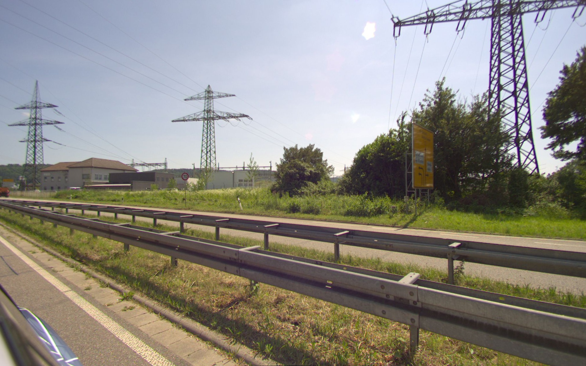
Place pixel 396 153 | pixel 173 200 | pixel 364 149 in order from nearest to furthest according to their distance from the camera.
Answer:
pixel 396 153
pixel 364 149
pixel 173 200

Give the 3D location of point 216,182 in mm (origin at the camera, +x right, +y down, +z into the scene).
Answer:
(-10970, 123, 46455)

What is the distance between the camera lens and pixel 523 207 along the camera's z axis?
18.6 metres

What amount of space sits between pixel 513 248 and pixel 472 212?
10.7 meters

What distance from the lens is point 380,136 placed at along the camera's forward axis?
27990 millimetres

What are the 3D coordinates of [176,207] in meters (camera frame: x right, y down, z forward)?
(-10.85, 2.44, 29.57)

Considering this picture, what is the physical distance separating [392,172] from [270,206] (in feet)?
35.3

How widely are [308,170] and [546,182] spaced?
1871cm

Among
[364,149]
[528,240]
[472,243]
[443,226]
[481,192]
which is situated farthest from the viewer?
[364,149]

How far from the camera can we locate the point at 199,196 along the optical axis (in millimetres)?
35445

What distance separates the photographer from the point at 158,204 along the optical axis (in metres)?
33.7

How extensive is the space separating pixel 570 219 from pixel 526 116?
1285 centimetres

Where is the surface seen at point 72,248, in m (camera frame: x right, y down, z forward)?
(-4.93, 1.47, 6.95)

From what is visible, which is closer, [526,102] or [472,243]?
[472,243]

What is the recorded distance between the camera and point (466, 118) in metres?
22.5

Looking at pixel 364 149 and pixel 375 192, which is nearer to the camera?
pixel 375 192

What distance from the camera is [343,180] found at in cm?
2850

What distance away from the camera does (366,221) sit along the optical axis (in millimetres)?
16109

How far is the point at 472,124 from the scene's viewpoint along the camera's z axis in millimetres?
22754

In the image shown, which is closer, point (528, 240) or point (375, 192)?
point (528, 240)

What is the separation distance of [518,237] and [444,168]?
10640mm

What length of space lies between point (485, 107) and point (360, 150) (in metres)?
9.93

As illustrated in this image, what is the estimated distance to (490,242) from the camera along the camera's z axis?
9.89 m
